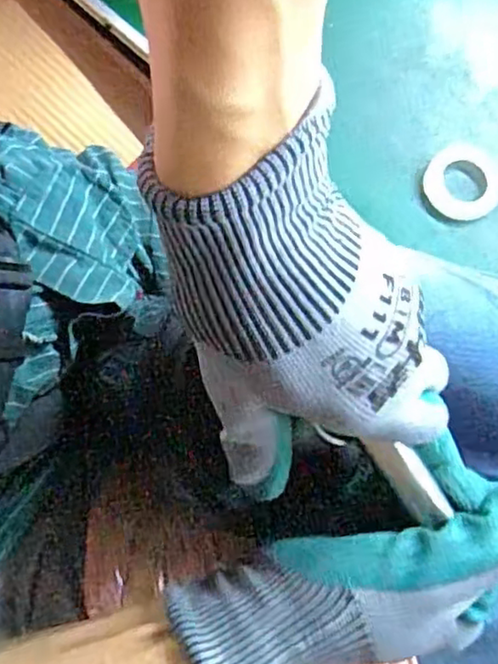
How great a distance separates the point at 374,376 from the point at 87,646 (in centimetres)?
17.5

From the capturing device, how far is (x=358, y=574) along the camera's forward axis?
26.7 centimetres

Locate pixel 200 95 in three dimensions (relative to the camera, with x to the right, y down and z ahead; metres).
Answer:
(-0.012, -0.057, 0.149)

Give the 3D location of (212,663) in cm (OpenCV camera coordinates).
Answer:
(-1.4, 13.0, 27.4)

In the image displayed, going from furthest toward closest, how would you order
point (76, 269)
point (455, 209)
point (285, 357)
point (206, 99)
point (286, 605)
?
point (455, 209) → point (76, 269) → point (286, 605) → point (285, 357) → point (206, 99)

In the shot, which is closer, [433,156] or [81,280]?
[81,280]

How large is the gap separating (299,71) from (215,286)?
6.9 centimetres

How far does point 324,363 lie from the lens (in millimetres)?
217

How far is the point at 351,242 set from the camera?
215mm

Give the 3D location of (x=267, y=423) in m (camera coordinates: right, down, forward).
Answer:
(0.007, 0.033, 0.249)

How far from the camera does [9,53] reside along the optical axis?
22.69 inches

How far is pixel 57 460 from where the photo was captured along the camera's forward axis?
383mm

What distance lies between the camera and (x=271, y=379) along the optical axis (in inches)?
9.08

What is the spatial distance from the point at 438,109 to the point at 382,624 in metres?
0.396

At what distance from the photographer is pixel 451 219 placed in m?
0.503

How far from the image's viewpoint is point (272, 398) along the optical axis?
23.7 cm

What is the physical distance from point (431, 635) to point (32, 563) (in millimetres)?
225

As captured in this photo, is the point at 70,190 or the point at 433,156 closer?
the point at 70,190

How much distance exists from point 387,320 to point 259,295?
4.9 centimetres

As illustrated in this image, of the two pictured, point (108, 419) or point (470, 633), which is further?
point (108, 419)

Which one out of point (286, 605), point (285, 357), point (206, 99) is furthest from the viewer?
point (286, 605)

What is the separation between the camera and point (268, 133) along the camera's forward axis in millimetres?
168

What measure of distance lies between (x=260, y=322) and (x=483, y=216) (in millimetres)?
356
